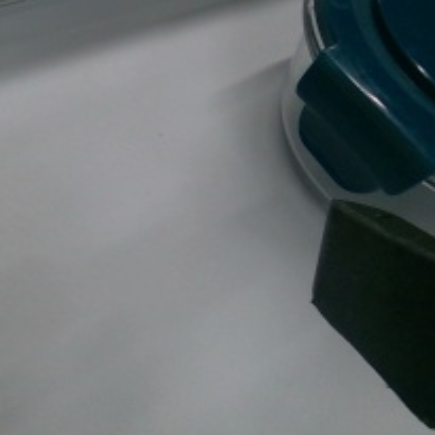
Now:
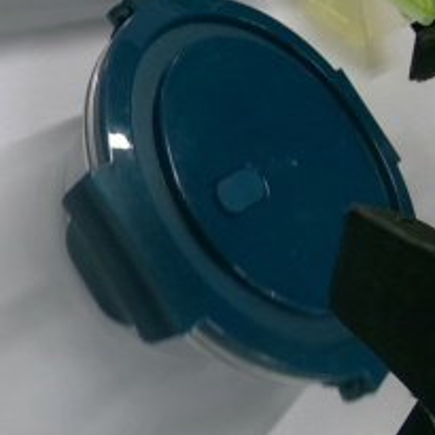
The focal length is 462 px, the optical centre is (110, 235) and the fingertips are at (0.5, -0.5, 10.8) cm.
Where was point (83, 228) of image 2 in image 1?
[318, 102]
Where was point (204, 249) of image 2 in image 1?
out of view
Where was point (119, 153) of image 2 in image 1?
[346, 34]
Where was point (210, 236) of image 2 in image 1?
out of view
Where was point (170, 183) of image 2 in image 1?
[399, 58]
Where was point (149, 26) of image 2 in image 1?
out of view
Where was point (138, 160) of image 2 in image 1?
[365, 40]
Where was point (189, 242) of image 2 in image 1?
[429, 103]
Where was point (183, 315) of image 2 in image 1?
[433, 158]
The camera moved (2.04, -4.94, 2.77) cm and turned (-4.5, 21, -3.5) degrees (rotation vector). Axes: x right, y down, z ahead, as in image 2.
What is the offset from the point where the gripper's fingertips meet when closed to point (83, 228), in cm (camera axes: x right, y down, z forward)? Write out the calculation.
Same point in image 1: (318, 102)
Lens distortion: small
Corrected for the turn = (318, 102) rotated by (4.5, -21, 3.5) degrees = (147, 83)
Disparity in y = 83 - 228 = -145 px
Pixels from centre = 83 - 235 = -152 px
Depth = (focal length * move down - pixels from centre * move ahead) / disparity = (462 * (-4.94) - (-152) * 2.77) / (-145) = (-2282.28 - (-421.04)) / (-145) = -1861.24 / (-145) = 12.8 cm
Right of the camera = (x - centre x) * depth / focal length = (83 - 110) * 12.8 / 462 = -0.7 cm
Down from the camera = (y - centre y) * depth / focal length = (228 - 235) * 12.8 / 462 = -0.2 cm
From the fingertips = (right, down, depth) - fingertips = (-0.7, -0.2, 12.8) - (0.5, -0.5, 10.8) = (-1.2, 0.3, 2.0) cm
Between the fingers? no
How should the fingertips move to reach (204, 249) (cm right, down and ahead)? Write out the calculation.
Same point in image 1: out of view, so can't triangulate
Estimated depth: about 13.3 cm
Right of the camera = (x - centre x) * depth / focal length = (204 - 110) * 13.3 / 462 = 2.7 cm
Down from the camera = (y - centre y) * depth / focal length = (249 - 235) * 13.3 / 462 = 0.4 cm
From the fingertips = (right, down, depth) - fingertips = (2.7, 0.4, 13.3) - (0.5, -0.5, 10.8) = (2.2, 0.9, 2.5) cm
Between the fingers? no
